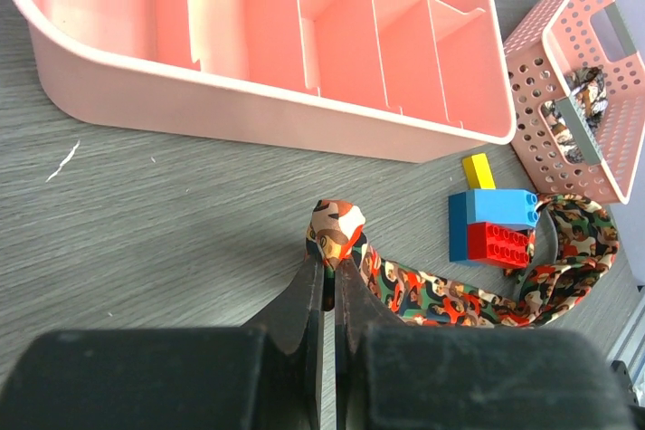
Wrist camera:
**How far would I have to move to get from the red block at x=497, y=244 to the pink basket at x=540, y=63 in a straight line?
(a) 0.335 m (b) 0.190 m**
(b)

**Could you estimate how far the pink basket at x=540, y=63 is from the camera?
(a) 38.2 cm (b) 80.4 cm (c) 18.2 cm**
(a)

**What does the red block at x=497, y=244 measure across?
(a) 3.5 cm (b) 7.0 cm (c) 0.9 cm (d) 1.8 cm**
(a)

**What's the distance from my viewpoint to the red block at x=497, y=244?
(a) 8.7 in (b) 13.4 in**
(b)

